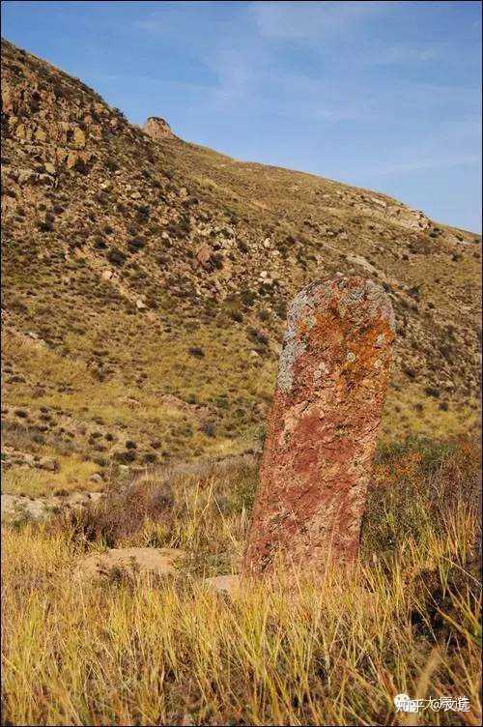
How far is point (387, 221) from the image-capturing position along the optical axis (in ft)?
191

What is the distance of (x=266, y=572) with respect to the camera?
4309mm

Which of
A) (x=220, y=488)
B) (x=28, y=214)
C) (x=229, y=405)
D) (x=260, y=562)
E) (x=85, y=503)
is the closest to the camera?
(x=260, y=562)

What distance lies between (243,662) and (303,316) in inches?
109

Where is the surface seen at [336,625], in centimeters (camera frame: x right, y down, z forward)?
(48, 131, 279)

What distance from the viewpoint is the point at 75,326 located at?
2697 cm

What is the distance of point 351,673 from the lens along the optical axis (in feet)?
7.45

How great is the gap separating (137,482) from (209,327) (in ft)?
68.0

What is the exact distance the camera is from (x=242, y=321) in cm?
3359

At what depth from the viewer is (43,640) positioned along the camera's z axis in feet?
10.2

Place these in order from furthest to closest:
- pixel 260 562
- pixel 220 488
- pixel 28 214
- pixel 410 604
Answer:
pixel 28 214
pixel 220 488
pixel 260 562
pixel 410 604

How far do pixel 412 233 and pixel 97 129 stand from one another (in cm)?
3275

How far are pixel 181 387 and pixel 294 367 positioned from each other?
838 inches

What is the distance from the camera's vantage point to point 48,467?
1524 cm

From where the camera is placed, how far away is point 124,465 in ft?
56.2

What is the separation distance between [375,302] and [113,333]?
2454 centimetres

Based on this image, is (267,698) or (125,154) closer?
(267,698)

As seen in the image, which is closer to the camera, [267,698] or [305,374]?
[267,698]

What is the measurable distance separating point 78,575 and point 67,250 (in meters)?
29.1

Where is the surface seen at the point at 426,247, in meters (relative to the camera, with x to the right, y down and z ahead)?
(18.30, -11.42, 54.97)

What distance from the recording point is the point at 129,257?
3406cm

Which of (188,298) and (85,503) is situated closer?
(85,503)

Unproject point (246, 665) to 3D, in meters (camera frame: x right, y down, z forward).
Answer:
(0.02, 1.33, 2.46)
